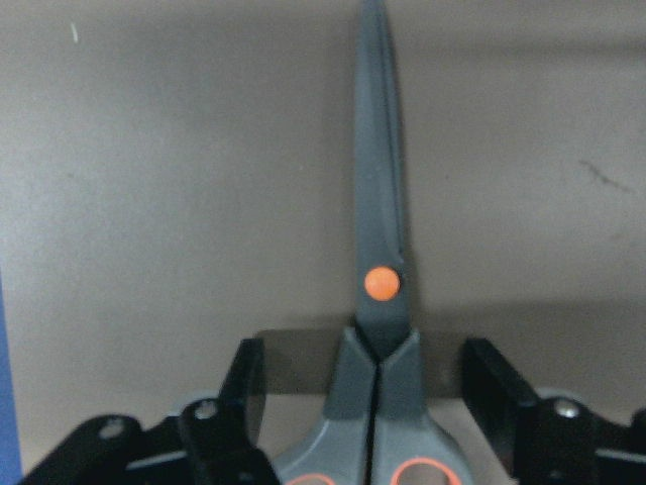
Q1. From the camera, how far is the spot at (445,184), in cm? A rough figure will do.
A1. 14 centimetres

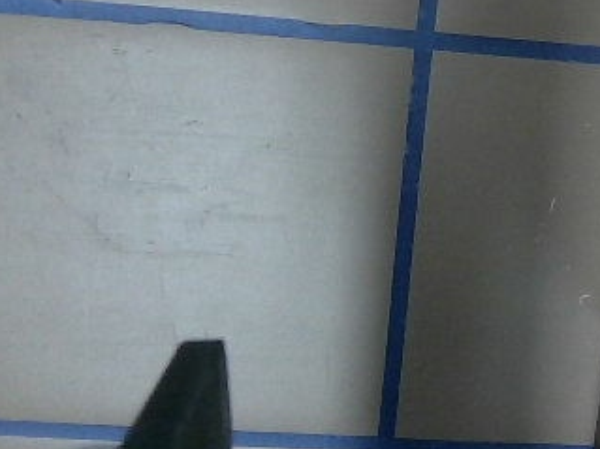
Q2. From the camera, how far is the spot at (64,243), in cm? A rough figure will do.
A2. 47 centimetres

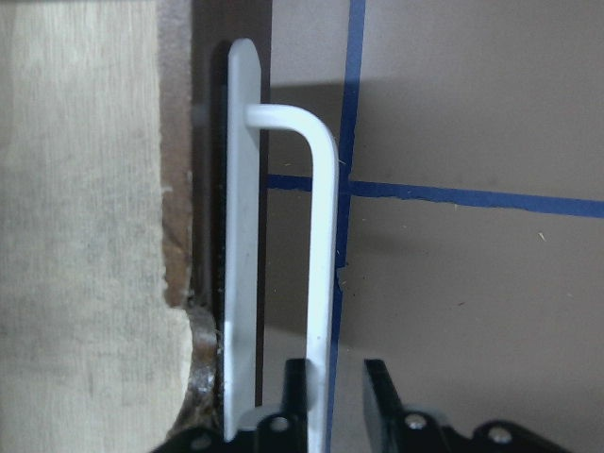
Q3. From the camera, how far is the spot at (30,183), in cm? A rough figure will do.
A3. 21 centimetres

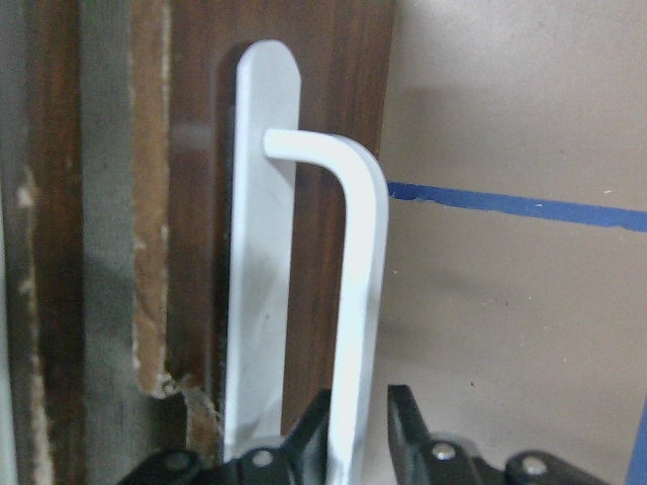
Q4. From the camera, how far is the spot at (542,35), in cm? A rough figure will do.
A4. 23 centimetres

